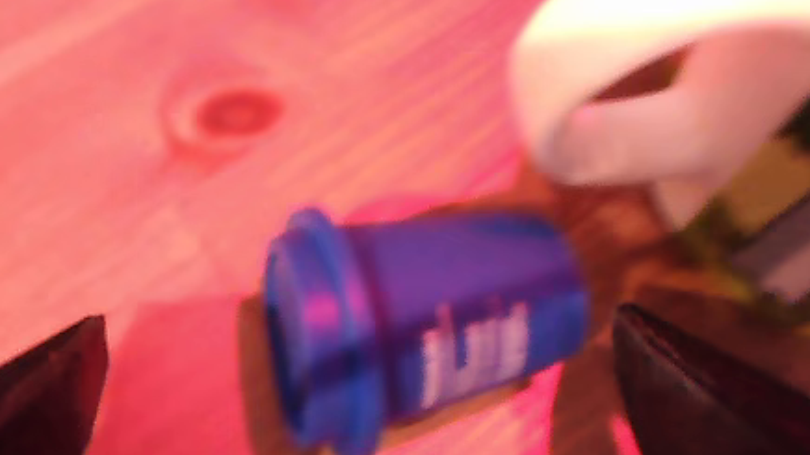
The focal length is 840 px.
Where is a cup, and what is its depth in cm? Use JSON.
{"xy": [404, 318], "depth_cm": 11.1}
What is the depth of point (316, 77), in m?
0.16
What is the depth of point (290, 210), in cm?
15.1
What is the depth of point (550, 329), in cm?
11.9
